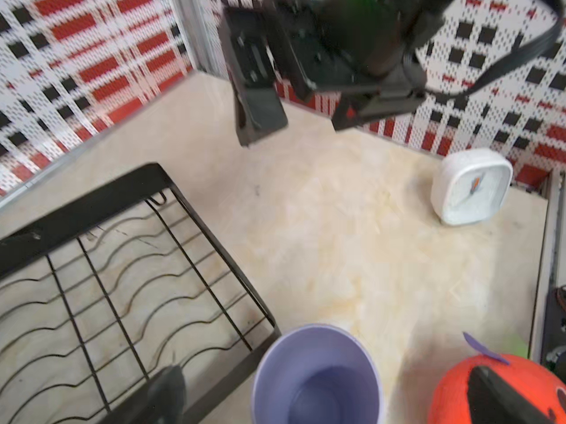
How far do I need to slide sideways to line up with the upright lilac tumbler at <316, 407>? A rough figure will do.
Left: 6 mm
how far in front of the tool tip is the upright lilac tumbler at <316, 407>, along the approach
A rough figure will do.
121 mm
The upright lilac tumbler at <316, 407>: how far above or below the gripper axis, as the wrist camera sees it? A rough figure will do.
Down: 206 mm
